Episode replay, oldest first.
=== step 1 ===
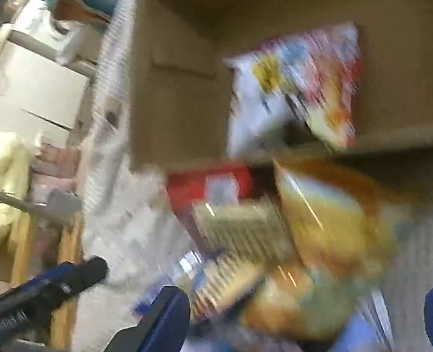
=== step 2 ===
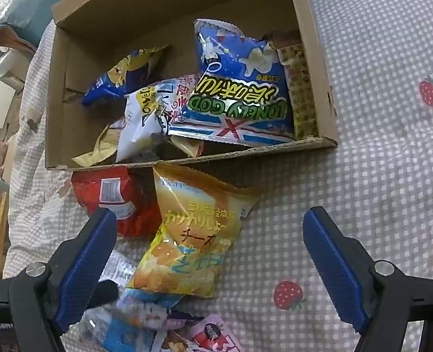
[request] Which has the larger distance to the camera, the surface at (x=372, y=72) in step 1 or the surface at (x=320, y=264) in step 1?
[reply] surface at (x=372, y=72) in step 1
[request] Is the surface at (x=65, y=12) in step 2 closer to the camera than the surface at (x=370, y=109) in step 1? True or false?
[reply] False
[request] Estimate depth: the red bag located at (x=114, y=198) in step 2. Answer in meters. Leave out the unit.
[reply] 0.221
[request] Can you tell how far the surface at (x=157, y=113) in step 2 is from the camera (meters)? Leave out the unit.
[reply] 0.242
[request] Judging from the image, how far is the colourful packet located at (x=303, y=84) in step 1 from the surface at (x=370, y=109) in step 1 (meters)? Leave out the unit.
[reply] 0.054
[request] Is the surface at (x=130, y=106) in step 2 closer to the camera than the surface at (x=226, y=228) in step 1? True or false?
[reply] False
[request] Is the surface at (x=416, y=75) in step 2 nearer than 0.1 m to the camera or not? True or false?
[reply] False
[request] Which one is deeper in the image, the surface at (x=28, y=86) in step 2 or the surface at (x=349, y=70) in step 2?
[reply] surface at (x=28, y=86) in step 2
